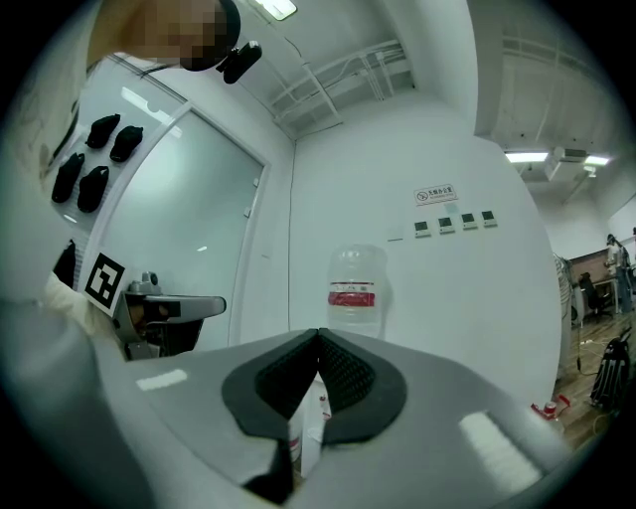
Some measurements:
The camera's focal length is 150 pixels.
How far away does the spot at pixel x=405, y=265 sit from the point where this was shot, in cm? No need to be exact.
74 centimetres.
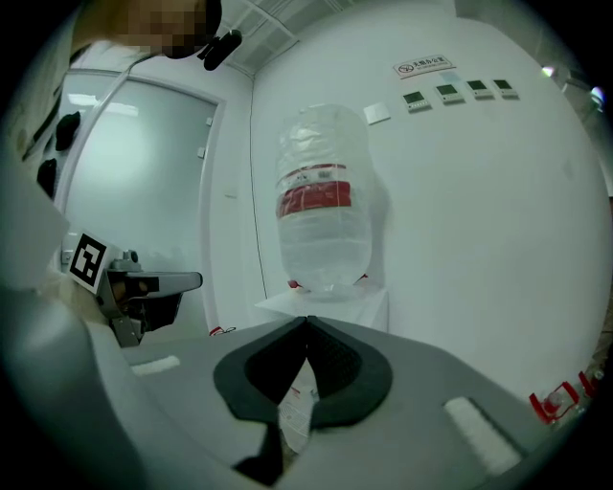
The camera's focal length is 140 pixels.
How far away does the spot at pixel x=381, y=263 sit from the point where this was shot, in cm? No need to be exact.
43 centimetres.
